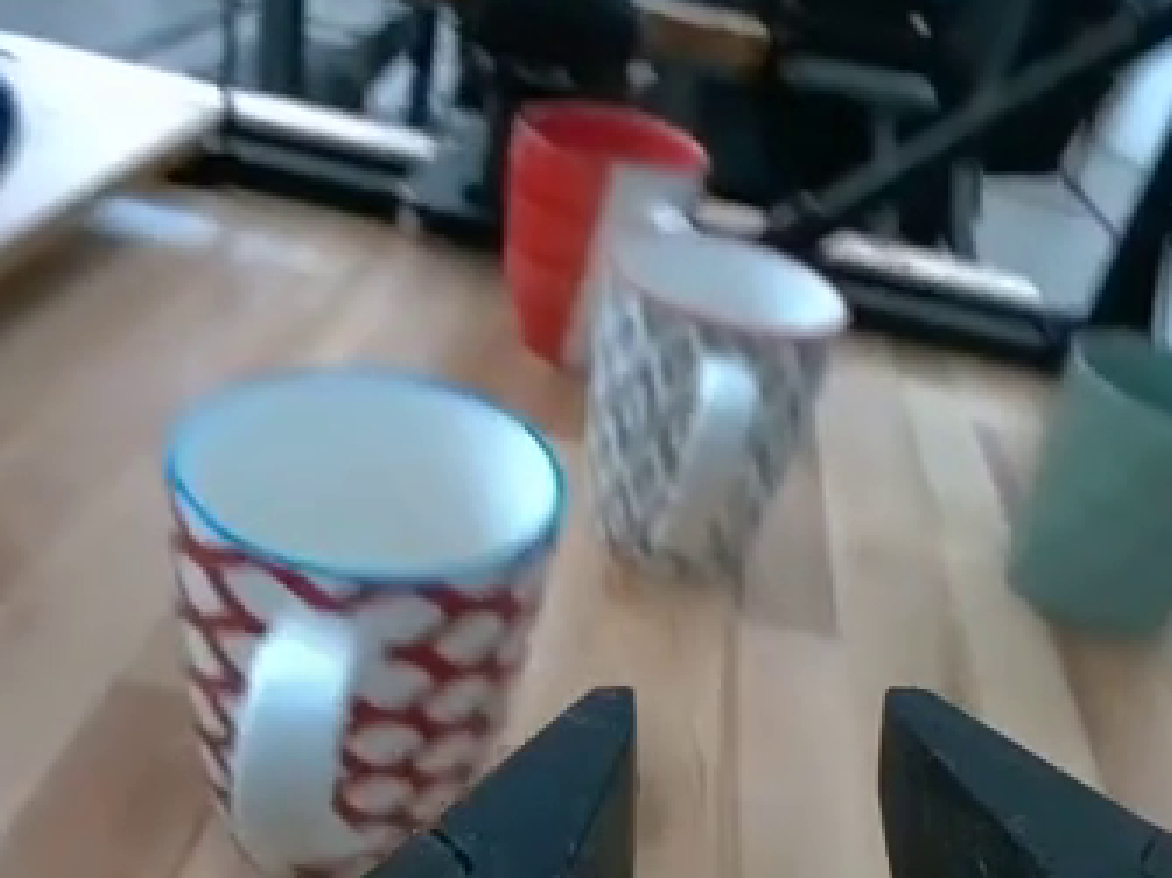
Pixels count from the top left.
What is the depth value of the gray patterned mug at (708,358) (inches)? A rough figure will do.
14 inches
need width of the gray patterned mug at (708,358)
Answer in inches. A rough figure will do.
3 inches
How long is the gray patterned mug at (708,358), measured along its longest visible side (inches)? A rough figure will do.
5 inches
